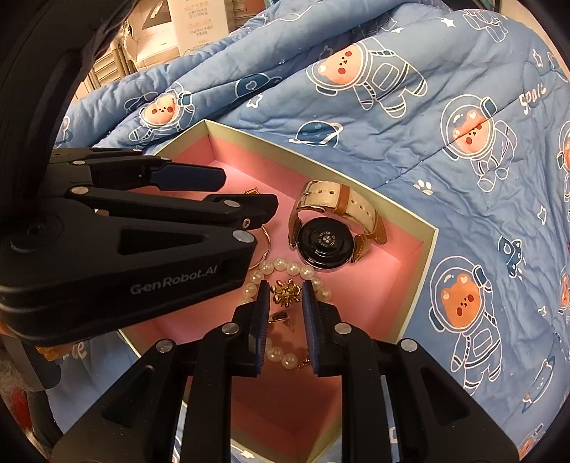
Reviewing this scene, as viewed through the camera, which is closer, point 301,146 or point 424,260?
point 424,260

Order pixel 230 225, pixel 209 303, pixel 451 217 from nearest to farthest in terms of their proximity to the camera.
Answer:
pixel 230 225
pixel 209 303
pixel 451 217

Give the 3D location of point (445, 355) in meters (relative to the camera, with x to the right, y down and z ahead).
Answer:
(0.114, 0.089, 0.104)

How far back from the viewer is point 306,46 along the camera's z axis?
172 millimetres

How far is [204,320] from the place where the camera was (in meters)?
0.129

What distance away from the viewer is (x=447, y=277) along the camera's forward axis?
0.135m

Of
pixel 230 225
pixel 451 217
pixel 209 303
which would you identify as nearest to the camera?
pixel 230 225

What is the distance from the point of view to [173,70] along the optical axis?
18.9 centimetres

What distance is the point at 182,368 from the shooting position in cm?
6.1

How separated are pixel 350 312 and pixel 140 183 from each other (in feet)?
0.501

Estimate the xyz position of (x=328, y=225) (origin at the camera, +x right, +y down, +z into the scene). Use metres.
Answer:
(0.031, -0.003, 0.154)

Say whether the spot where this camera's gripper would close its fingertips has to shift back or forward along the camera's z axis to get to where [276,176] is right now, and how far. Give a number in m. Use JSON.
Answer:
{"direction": "forward", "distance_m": 0.038}

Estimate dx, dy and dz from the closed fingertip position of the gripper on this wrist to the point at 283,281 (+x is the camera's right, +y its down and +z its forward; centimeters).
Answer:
(-0.2, -0.2, 1.3)

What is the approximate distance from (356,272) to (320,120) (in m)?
0.156

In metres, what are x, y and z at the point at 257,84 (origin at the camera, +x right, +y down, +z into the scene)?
(-0.030, -0.156, 0.198)

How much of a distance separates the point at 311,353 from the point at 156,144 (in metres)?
0.262

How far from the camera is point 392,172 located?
190 millimetres

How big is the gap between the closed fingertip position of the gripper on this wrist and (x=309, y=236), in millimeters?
41

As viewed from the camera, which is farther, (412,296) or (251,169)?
(251,169)

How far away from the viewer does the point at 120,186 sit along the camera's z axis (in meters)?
0.095

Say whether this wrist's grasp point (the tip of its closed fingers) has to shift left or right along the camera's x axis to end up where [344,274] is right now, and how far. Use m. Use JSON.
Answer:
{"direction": "right", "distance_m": 0.040}

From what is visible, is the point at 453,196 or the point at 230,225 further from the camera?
the point at 453,196

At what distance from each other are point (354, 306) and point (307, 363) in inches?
1.91

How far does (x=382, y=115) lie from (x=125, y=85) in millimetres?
295

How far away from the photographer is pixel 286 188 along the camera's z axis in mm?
171

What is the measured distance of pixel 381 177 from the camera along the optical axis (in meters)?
0.188

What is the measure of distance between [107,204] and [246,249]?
0.050 m
